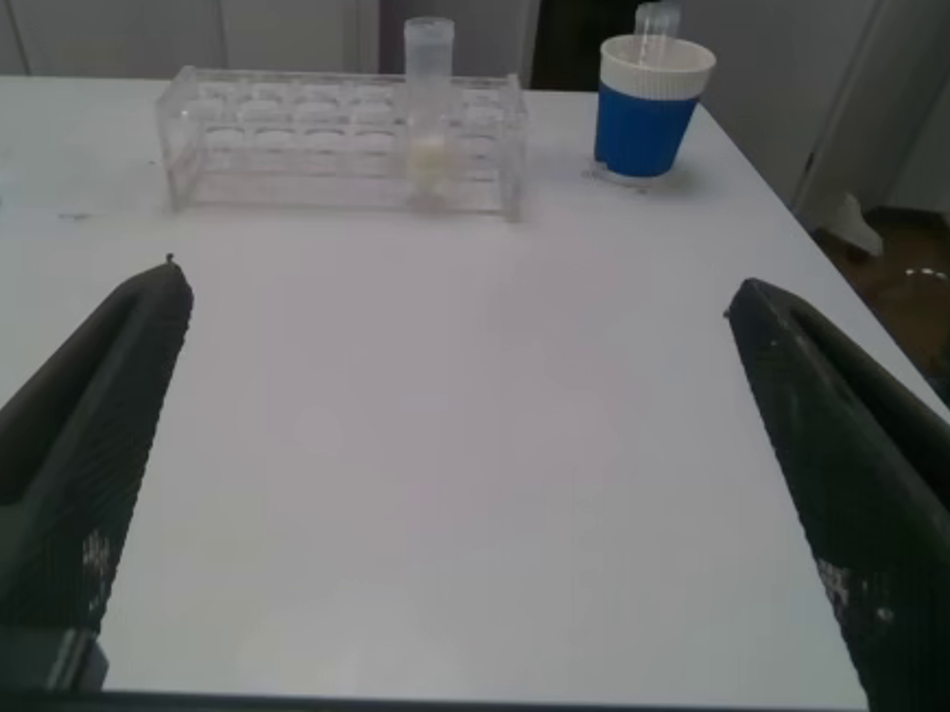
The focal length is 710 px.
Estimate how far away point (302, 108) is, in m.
0.501
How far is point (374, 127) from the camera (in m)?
0.487
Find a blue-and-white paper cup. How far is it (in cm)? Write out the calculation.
Pixel: (651, 92)
Edge pixels: (599, 106), (691, 112)
Apparent size = √((691 - 599)² + (112 - 106)²) = 92 px
Real size ≈ 6.3 cm
Depth = focal length · real size / apparent size = 710 · 6.3 / 92 = 48.6 cm
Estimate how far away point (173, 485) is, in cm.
31.0
